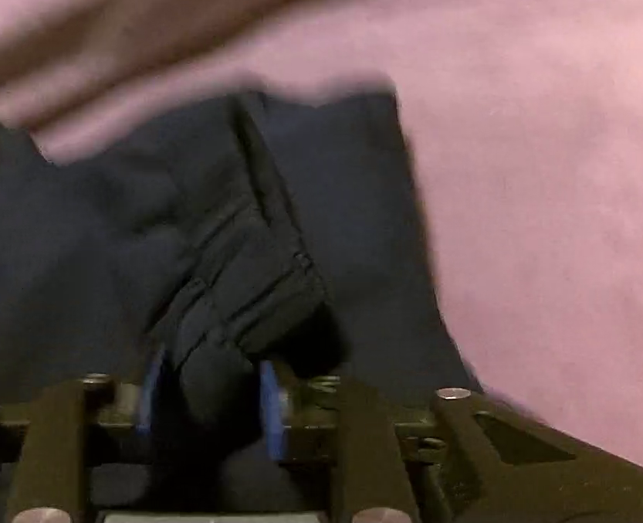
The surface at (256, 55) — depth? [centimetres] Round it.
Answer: 39 cm
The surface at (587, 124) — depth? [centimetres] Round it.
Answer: 26 cm
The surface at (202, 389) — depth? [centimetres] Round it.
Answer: 13 cm
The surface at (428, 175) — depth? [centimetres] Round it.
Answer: 27 cm
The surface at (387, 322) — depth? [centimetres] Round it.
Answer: 15 cm
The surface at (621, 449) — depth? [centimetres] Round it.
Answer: 16 cm
